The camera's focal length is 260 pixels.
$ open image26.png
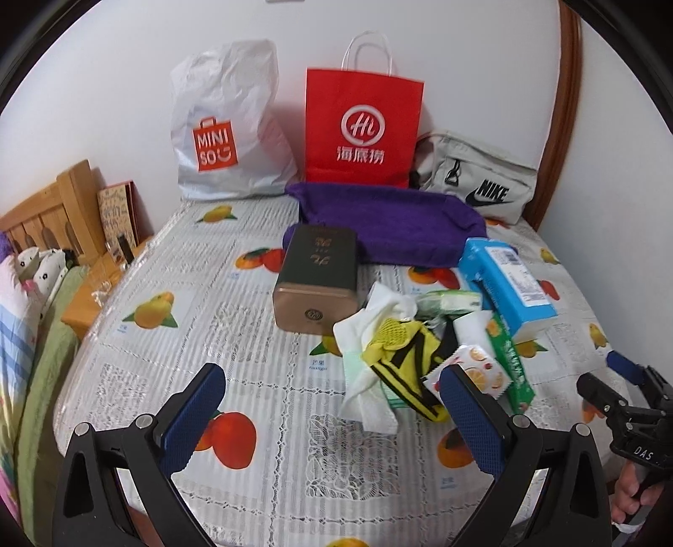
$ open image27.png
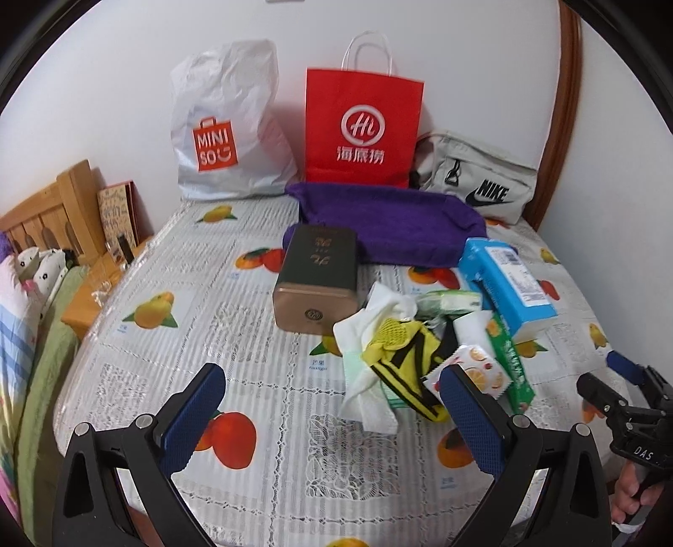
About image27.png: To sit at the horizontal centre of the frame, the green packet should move left.
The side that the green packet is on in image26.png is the right.
